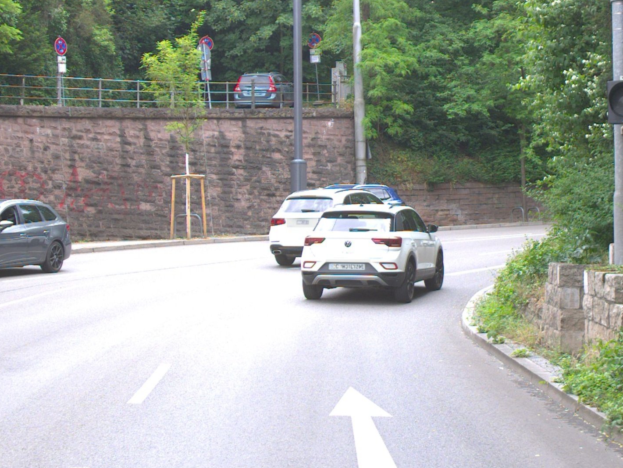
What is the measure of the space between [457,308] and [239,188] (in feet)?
78.9

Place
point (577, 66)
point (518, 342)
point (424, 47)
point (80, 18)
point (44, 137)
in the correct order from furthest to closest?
point (80, 18)
point (424, 47)
point (44, 137)
point (577, 66)
point (518, 342)

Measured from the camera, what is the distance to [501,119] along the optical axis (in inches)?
2126

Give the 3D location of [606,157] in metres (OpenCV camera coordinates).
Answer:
(4.13, -1.06, 21.01)

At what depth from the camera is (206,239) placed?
40.1m

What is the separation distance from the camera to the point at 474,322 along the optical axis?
21183 mm

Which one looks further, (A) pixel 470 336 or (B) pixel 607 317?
(A) pixel 470 336

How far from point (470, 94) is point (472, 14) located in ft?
21.5

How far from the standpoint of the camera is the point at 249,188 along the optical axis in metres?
47.3

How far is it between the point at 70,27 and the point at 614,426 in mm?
44644

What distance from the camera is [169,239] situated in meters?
42.9

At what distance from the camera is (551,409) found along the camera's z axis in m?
12.4

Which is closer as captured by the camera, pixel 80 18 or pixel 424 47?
pixel 424 47

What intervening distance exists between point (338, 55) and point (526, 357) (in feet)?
162

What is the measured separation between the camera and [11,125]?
4041 cm

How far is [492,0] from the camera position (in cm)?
5612

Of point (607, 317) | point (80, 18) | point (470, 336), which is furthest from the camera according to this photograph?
point (80, 18)

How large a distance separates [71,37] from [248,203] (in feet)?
32.0

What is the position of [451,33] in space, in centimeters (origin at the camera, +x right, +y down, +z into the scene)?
(494, -703, 5303)

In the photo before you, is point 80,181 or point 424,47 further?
point 424,47

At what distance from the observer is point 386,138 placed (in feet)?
171

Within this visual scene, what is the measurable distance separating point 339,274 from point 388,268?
0.83 m

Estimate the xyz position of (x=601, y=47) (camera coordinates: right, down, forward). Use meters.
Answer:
(4.04, -2.59, 20.97)
